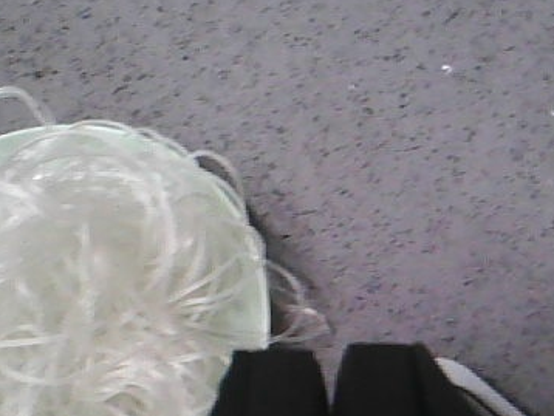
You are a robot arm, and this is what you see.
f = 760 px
distance to the point at 516,93 minus distance to the point at 212,305 (inches) = 2.3
the point at 22,413 camera distance (inches) = 11.0
camera proximity the point at 195,183 vs the point at 143,36 = point at 195,183
the point at 276,122 depth (inches) = 13.7
3D distance between the point at 22,413 and the point at 149,235 (inches) = 3.0
d(the point at 516,93, the point at 212,305) (inches) = 6.7
depth to the point at 149,235 (inches) = 11.6
